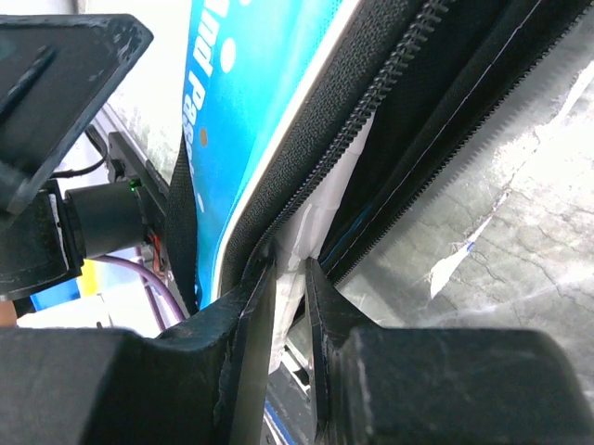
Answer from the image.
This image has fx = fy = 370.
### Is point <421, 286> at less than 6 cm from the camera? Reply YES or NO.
NO

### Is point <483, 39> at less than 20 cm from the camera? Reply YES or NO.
YES

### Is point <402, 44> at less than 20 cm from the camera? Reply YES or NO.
YES

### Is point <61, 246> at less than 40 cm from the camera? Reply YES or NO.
YES

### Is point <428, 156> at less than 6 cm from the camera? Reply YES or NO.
NO

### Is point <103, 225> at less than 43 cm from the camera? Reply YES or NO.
YES

